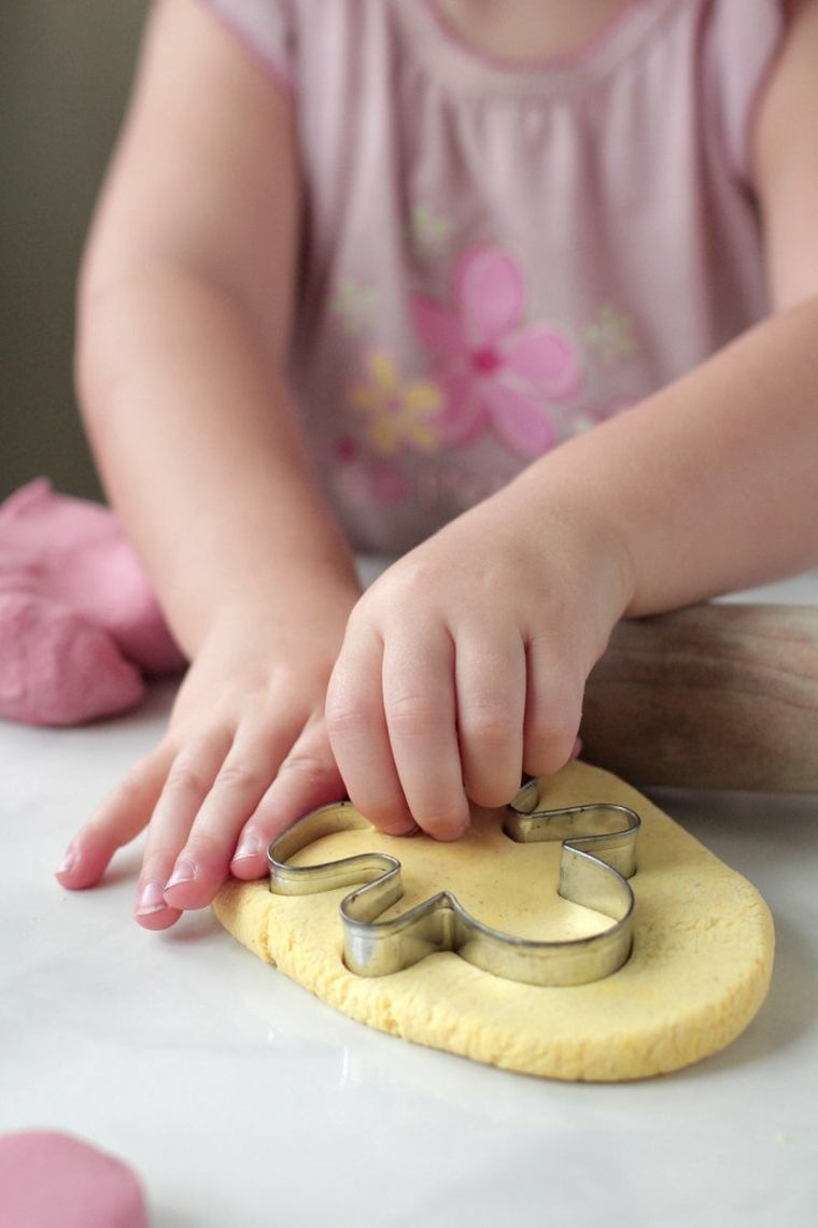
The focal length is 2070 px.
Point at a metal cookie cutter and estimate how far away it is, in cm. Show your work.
Location: (445, 913)
Endpoints: (271, 887), (633, 898)
Size in pixels = sqrt((633 - 271)^2 + (898 - 887)^2) = 362 px
Physical size ≈ 7.5 cm
Distance = focal length * physical size / size in pixels = 2070 * 7.5 / 362 = 42.9 cm
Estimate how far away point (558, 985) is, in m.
0.41
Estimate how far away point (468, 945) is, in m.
0.42
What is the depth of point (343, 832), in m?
0.48
